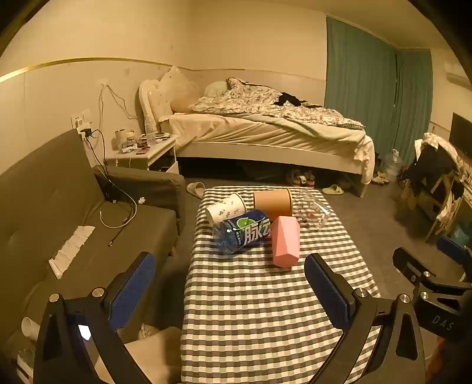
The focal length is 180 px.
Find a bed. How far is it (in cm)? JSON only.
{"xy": [265, 130], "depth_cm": 133.9}
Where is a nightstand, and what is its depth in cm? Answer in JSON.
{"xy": [134, 161], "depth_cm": 97.9}
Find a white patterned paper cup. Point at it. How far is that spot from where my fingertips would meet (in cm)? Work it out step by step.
Where the fingertips would meet: pixel (229, 249), depth ≈ 13.1 cm
White patterned paper cup: pixel (226, 207), depth ≈ 41.0 cm
Forward = object depth - fingertip depth = 41.0 - 13.1 = 27.9 cm
Right of the fingertips ≈ -0.8 cm
Down from the fingertips ≈ -2.4 cm
Total distance = √(forward² + right² + down²) = √(27.9² + (-0.8)² + (-2.4)²) = 28.0 cm
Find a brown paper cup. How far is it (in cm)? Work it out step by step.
Location: (273, 203)
Edge pixels: (254, 207), (292, 203)
Size in pixels = √((292 - 254)² + (207 - 203)²) = 38 px
Actual size ≈ 9.0 cm
Distance = focal length × actual size / size in pixels = 180 × 9.0 / 38 = 42.6 cm
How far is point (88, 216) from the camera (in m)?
0.737
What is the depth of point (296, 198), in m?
0.541
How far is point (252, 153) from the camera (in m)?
1.438
